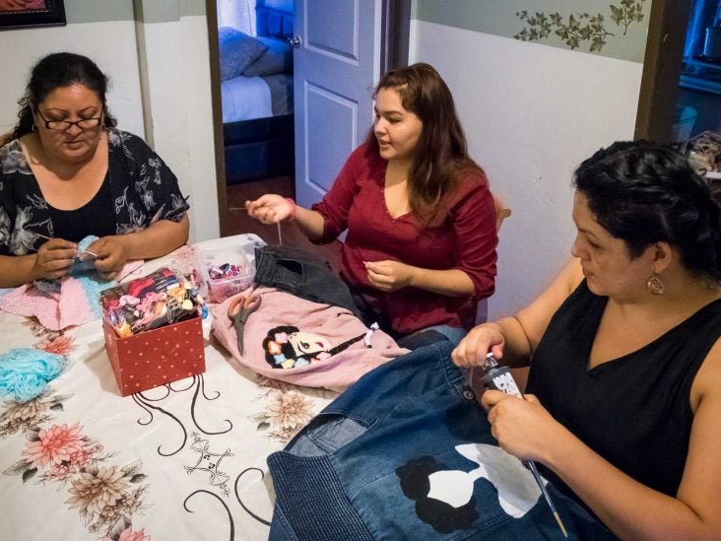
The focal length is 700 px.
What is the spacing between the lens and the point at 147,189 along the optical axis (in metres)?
1.84

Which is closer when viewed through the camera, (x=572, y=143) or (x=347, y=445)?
(x=347, y=445)

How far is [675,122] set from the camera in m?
2.40

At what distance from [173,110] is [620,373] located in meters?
1.79

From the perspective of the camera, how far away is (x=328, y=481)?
1.04 meters

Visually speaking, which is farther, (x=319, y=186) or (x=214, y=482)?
(x=319, y=186)

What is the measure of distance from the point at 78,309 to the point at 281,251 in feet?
1.49

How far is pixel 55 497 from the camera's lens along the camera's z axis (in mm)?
1061

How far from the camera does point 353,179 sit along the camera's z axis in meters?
1.94

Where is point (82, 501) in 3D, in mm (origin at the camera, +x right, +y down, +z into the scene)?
(-420, 348, 1055)

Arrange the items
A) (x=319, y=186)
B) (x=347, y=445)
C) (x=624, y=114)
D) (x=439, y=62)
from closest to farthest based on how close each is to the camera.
(x=347, y=445)
(x=624, y=114)
(x=439, y=62)
(x=319, y=186)

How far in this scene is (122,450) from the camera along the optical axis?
3.79 ft

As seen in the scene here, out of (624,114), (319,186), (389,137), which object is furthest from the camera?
(319,186)

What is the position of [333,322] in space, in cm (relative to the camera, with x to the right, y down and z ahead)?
(-6, 11, 143)

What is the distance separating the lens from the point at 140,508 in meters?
1.05

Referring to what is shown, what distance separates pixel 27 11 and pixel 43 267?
1.10 m

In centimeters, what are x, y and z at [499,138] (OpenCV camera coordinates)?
(51, -48, 257)

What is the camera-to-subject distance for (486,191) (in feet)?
5.73

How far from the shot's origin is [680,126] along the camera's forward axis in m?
2.44

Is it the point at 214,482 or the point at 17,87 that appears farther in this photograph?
the point at 17,87

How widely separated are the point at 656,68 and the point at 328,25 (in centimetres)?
177

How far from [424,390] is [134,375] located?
0.52 m

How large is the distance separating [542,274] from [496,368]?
145 centimetres
